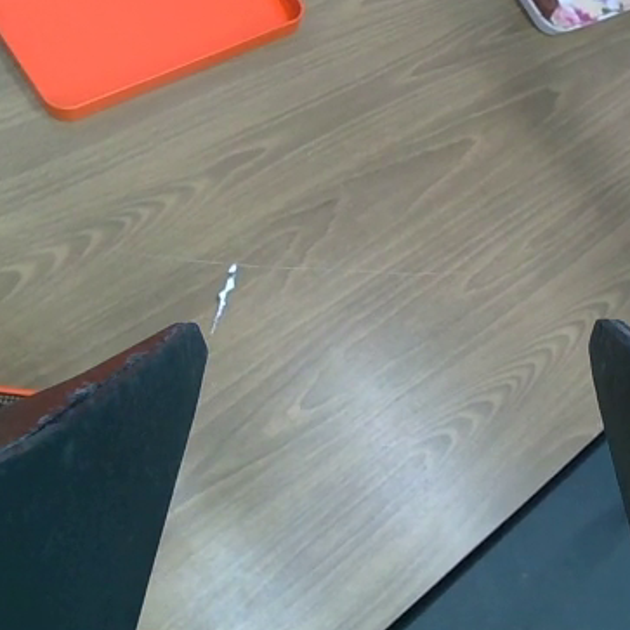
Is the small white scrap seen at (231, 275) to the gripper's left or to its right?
left

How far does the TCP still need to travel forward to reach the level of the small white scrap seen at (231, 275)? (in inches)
7.6

